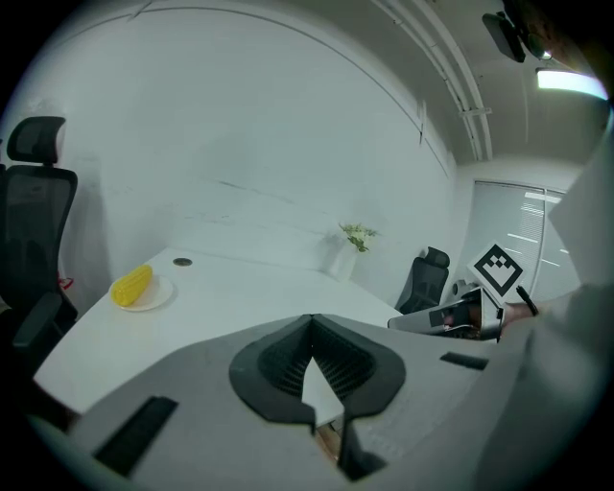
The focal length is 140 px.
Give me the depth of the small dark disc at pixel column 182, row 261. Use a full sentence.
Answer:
The distance from the camera to the small dark disc at pixel column 182, row 261 is 42.6 cm.
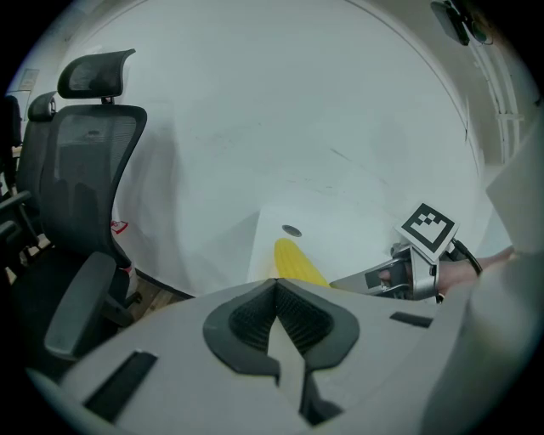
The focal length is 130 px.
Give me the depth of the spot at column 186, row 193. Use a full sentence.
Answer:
The distance from the camera to the spot at column 186, row 193 is 47.4 cm.
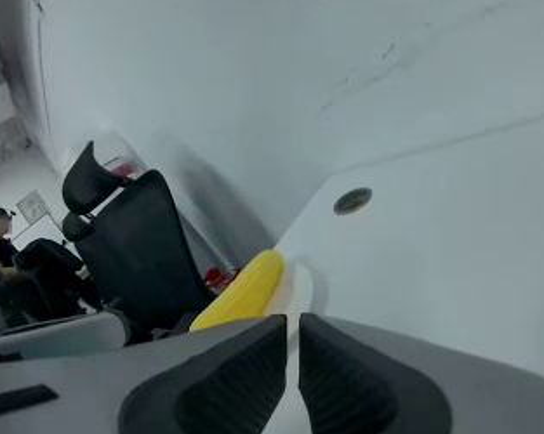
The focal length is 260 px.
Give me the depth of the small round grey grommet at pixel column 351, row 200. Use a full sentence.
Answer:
The distance from the camera to the small round grey grommet at pixel column 351, row 200 is 41.9 cm.
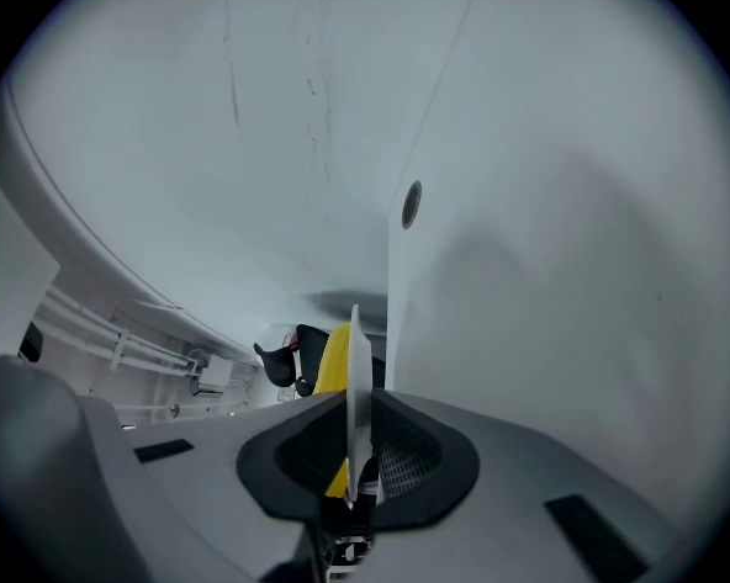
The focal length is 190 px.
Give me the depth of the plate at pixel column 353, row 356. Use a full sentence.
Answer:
The distance from the camera to the plate at pixel column 353, row 356 is 10.5 cm.
